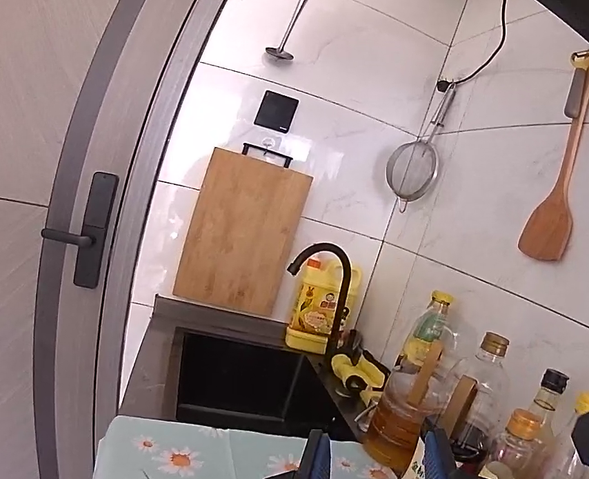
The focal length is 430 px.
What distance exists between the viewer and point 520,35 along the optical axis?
761 millimetres

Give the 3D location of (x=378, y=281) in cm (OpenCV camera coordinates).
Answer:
(21.6, 10.6, 107.5)

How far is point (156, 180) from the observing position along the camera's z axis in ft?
3.27

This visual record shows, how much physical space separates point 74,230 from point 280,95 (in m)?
0.59

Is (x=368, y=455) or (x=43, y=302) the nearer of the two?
(x=368, y=455)

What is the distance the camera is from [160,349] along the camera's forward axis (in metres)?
0.82

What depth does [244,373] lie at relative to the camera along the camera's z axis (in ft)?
3.25

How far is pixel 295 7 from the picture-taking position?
3.238 ft

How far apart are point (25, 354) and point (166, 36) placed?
0.88 m

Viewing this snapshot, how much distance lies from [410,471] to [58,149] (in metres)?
1.04

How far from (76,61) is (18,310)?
2.103 ft

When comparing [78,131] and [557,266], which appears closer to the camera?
[557,266]

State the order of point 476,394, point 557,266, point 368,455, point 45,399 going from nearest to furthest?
point 476,394, point 557,266, point 368,455, point 45,399

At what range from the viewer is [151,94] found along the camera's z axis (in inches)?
38.27

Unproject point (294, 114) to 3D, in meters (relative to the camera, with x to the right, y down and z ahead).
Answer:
(-0.009, -0.308, 1.025)

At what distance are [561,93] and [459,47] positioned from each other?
19.37 inches

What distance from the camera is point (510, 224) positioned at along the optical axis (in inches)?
25.46

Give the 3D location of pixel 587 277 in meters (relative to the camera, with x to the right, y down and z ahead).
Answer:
(0.378, 0.033, 0.460)

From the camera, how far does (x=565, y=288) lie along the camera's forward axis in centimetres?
49.5

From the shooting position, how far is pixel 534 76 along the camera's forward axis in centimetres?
68.3

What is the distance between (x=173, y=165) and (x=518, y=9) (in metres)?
0.88

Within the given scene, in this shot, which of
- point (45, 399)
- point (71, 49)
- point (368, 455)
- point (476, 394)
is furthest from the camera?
point (45, 399)

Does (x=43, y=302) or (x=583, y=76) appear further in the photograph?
(x=43, y=302)
